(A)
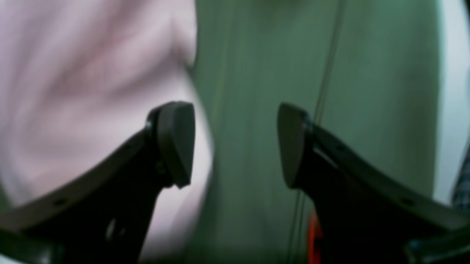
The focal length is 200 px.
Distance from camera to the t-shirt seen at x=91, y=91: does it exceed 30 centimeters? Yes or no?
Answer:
no
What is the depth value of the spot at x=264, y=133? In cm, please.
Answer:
24.2
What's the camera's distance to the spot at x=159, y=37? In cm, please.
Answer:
22.5
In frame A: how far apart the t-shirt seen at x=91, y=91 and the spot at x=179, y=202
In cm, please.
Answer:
14.7
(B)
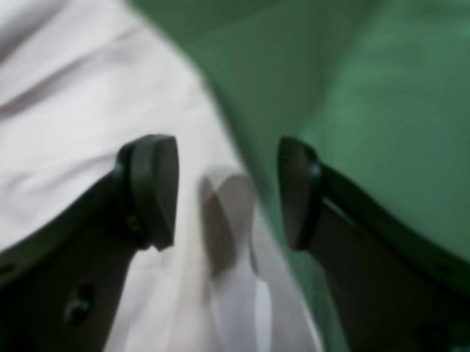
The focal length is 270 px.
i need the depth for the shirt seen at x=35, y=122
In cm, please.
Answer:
15.5
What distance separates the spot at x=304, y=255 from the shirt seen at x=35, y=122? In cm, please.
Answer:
17.3
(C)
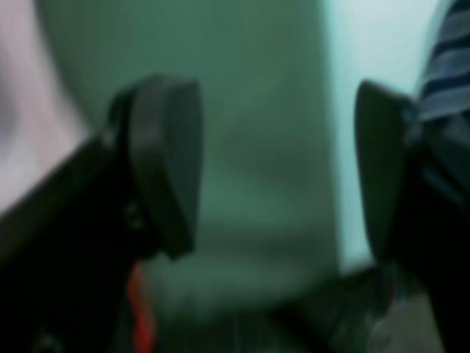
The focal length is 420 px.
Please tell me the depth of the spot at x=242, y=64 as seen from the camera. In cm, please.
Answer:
24.1
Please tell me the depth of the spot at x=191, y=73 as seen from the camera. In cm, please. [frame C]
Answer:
23.5
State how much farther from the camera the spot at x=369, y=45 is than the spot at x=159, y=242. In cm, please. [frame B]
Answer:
7.2
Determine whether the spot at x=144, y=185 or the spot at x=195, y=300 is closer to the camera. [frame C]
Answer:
spot at x=144, y=185
